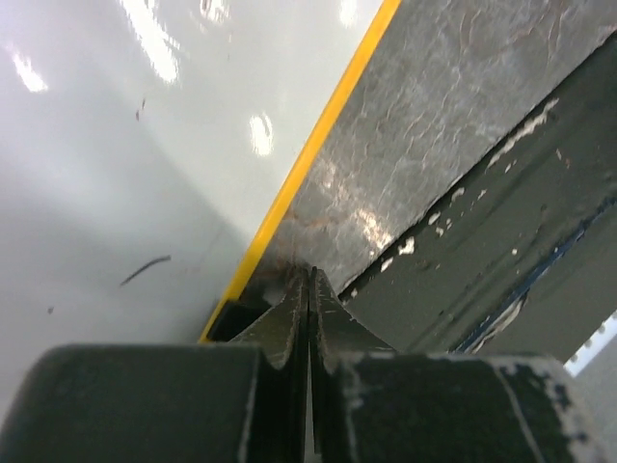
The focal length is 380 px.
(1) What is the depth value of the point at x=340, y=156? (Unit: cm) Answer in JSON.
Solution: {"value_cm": 14.8}
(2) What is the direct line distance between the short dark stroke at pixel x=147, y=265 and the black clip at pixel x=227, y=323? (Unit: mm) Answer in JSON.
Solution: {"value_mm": 36}
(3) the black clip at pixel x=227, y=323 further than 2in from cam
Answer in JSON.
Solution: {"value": true}
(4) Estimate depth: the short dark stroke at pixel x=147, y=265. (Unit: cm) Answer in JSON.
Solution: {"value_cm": 13.7}
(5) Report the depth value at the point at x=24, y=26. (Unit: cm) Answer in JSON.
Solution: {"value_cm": 11.4}
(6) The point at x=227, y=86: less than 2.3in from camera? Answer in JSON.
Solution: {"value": false}
